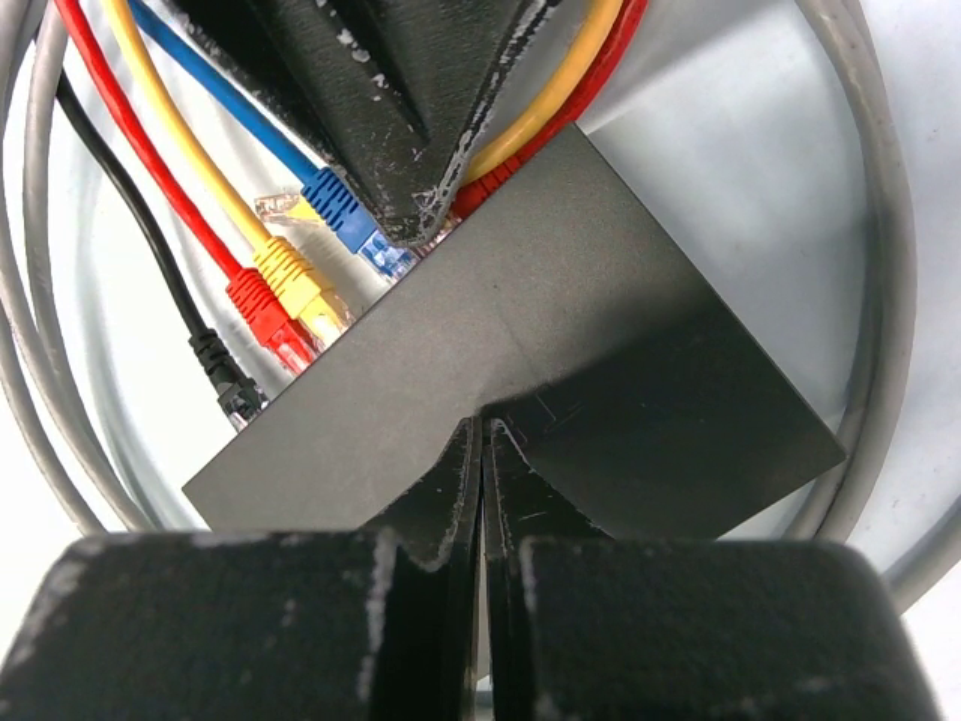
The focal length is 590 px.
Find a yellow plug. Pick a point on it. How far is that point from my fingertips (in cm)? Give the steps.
Where the fingertips would meet: at (482, 430), depth ≈ 14.9 cm
Yellow plug: at (308, 296), depth ≈ 16.3 cm
Forward = object depth − fingertip depth = 16.3 − 14.9 = 1.4 cm
Right of the fingertips ≈ -4.8 cm
Down from the fingertips ≈ -3.6 cm
Distance = √(forward² + right² + down²) = √(1.4² + (-4.8)² + (-3.6)²) = 6.2 cm
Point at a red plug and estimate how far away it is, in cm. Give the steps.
Location: (281, 334)
Opposite edges: (233, 278), (309, 365)
Span in the image = √((309 − 233)² + (365 − 278)²) = 116 px
Real span ≈ 3.4 cm
Depth = focal length × real span ÷ span in the image = 590 × 3.4 ÷ 116 = 17.3 cm
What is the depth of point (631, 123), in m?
0.154
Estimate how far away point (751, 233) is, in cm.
15.2
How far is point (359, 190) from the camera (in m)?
0.134
